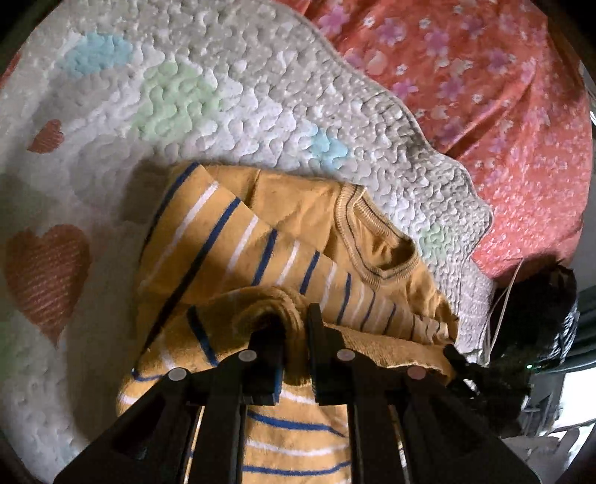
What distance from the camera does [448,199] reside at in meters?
0.294

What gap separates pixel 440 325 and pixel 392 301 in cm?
10.5

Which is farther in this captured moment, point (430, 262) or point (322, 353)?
point (430, 262)

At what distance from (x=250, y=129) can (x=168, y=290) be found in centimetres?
15.9

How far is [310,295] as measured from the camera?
0.178 meters

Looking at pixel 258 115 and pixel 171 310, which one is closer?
pixel 171 310

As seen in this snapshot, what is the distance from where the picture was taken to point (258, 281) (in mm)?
156

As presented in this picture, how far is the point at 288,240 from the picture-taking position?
0.181 metres

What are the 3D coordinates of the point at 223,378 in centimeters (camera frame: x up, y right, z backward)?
(-4.3, -2.4, -6.5)

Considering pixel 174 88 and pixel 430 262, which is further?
pixel 430 262

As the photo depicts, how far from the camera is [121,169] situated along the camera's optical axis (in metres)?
0.143

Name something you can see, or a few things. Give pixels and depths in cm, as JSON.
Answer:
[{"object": "quilt", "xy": [224, 93], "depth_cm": 16.8}, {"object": "yellow striped shirt", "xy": [261, 253], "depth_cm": 16.2}]

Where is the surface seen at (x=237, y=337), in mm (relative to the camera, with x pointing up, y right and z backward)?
(-43, -30, -106)

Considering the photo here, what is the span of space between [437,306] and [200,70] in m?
0.421

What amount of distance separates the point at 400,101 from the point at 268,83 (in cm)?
14.4

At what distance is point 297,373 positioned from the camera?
8.9 centimetres

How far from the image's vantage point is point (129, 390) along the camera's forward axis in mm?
96

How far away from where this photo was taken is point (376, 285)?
247mm
